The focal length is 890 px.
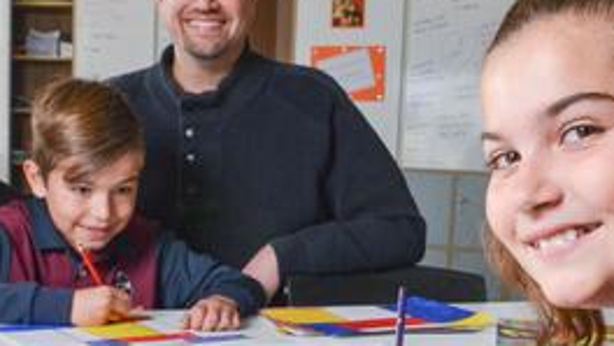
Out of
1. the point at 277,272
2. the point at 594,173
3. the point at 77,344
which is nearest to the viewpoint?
the point at 594,173

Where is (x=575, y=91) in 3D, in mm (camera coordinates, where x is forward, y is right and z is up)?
(681, 208, 63)

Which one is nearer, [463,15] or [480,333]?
[480,333]

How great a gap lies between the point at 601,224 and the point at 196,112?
5.15ft

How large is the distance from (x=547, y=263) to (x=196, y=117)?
60.1 inches

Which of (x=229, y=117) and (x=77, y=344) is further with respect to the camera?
(x=229, y=117)

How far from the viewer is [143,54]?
465cm

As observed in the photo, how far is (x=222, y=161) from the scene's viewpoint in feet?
7.02

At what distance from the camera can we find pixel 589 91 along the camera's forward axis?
68cm

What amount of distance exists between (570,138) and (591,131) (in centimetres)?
2

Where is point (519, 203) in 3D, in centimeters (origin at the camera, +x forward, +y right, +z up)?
(70, 17, -2)

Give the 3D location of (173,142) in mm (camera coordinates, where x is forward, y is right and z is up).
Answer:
(2143, -314, 71)

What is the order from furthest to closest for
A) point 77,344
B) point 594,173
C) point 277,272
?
point 277,272
point 77,344
point 594,173

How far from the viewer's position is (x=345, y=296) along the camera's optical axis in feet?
5.88

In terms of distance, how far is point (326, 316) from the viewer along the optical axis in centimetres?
155

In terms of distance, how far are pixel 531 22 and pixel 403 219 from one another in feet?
4.71

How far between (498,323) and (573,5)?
902 millimetres

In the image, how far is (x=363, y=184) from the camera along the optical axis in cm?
224

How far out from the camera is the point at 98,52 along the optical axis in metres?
4.70

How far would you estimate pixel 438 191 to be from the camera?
4.35 metres

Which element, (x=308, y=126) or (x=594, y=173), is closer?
(x=594, y=173)

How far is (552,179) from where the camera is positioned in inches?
27.0

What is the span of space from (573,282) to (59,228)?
1242 mm
